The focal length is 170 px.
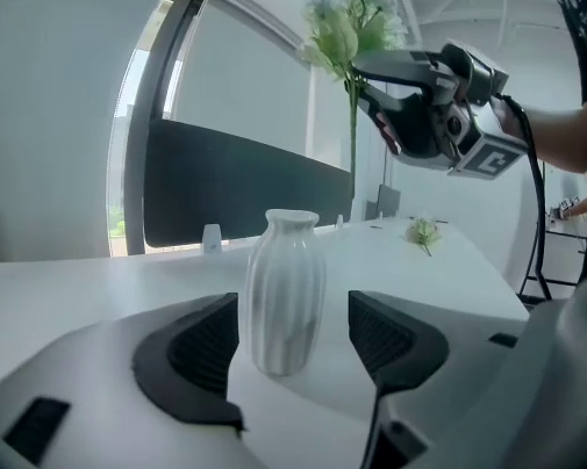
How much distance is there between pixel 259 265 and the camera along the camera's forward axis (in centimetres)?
11.3

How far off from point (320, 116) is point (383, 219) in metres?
0.829

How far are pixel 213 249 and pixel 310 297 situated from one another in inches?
12.13

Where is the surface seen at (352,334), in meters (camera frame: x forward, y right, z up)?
(0.087, 0.031, -0.054)

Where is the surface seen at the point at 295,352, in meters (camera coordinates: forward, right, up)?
(0.118, 0.002, -0.086)

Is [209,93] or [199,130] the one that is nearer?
[199,130]

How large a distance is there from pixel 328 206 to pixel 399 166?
1.670 m

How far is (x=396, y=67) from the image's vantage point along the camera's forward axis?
109 mm

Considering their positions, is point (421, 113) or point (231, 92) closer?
point (421, 113)

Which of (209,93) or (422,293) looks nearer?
(422,293)

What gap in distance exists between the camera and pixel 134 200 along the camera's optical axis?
0.431 metres

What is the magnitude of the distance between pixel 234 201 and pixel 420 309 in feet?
1.253

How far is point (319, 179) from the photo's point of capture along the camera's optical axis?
58.0 centimetres

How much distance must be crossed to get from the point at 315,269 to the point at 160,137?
1.092 feet

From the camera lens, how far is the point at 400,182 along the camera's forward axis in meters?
1.782

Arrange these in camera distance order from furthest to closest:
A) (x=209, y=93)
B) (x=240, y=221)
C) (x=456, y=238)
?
(x=456, y=238) > (x=209, y=93) > (x=240, y=221)

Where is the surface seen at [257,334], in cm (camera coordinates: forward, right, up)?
(12.0, -2.6, -7.4)

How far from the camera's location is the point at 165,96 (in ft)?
1.321

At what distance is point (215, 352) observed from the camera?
74 millimetres

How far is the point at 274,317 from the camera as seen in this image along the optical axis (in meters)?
0.114

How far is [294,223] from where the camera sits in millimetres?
109

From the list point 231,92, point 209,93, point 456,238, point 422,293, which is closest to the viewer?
point 422,293

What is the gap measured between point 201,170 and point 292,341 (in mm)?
330
